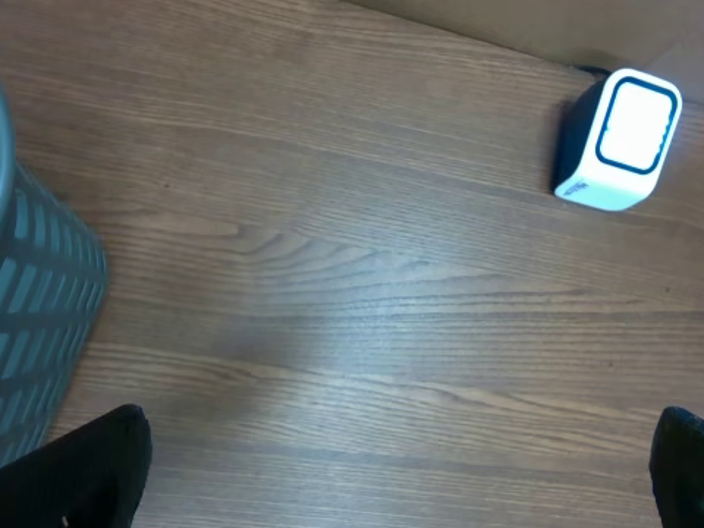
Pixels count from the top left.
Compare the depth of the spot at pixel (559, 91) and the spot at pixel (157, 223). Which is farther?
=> Farther: the spot at pixel (559, 91)
